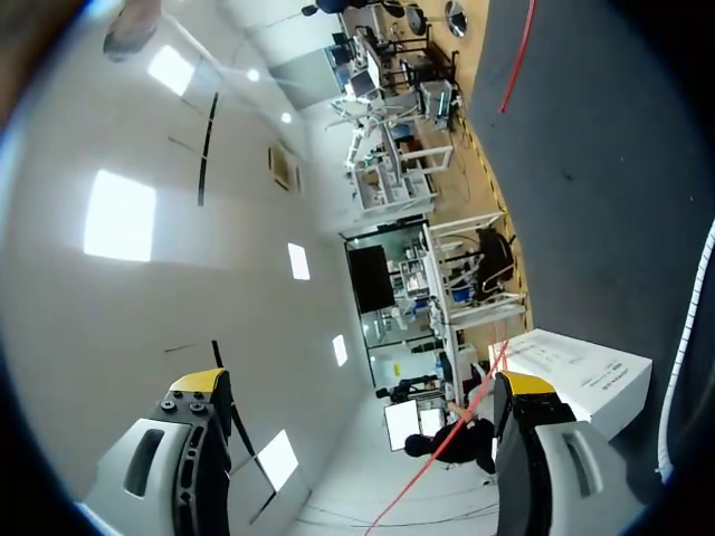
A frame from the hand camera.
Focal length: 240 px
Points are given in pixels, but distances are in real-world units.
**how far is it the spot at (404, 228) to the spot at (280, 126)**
approximately 3.84m

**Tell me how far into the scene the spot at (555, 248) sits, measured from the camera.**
approximately 0.26m

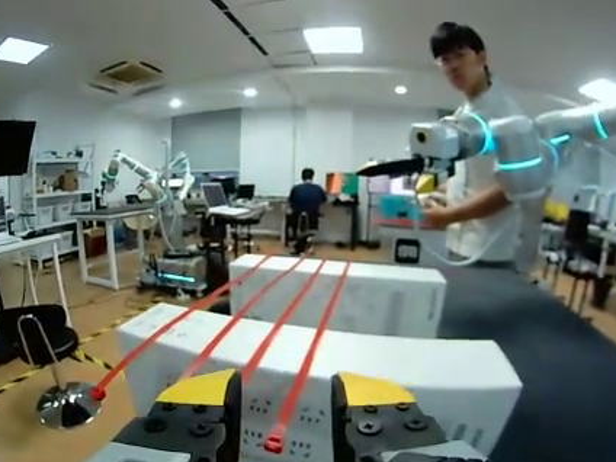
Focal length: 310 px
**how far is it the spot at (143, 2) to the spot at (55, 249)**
approximately 2.13m

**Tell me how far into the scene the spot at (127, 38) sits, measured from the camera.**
approximately 2.35m

